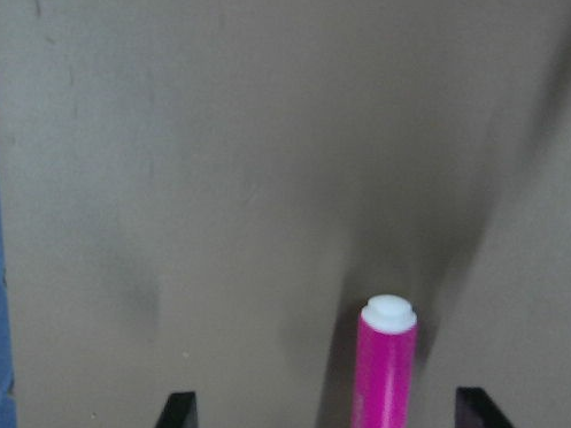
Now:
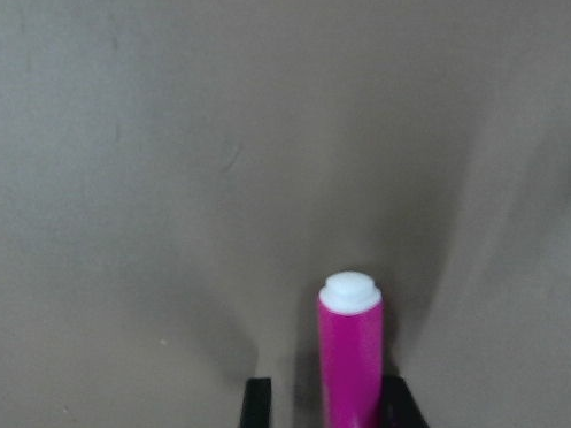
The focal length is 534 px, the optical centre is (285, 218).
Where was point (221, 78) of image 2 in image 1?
[242, 126]
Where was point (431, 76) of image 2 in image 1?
[422, 127]
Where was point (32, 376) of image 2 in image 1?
[64, 385]
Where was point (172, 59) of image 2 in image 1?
[201, 110]
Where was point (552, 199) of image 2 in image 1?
[528, 232]
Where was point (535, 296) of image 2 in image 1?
[516, 315]
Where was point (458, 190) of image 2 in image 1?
[447, 223]
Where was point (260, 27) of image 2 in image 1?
[276, 84]
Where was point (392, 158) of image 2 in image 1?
[389, 195]
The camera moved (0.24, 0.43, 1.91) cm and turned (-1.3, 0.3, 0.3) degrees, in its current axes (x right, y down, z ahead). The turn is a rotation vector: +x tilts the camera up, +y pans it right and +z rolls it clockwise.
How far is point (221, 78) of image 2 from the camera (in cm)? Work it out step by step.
Match in image 1: (242, 126)
Lens distortion: small
With the camera's turn undone = (242, 126) rotated by (1.3, -0.3, -0.3) degrees = (238, 114)
Parallax in y = 114 - 78 = 36 px
Pixels from centre = 114 - 218 = -104 px
Depth = (focal length * move down - pixels from centre * move ahead) / parallax = (534 * 0.43 - (-104) * 1.91) / 36 = (229.62 - (-198.64)) / 36 = 428.26 / 36 = 11.9 cm
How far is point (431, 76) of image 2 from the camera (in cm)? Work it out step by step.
Match in image 1: (422, 127)
Lens distortion: small
With the camera's turn undone = (422, 127) rotated by (1.3, -0.3, -0.3) degrees = (419, 114)
Parallax in y = 114 - 76 = 38 px
Pixels from centre = 114 - 218 = -104 px
Depth = (focal length * move down - pixels from centre * move ahead) / parallax = (534 * 0.43 - (-104) * 1.91) / 38 = (229.62 - (-198.64)) / 38 = 428.26 / 38 = 11.3 cm
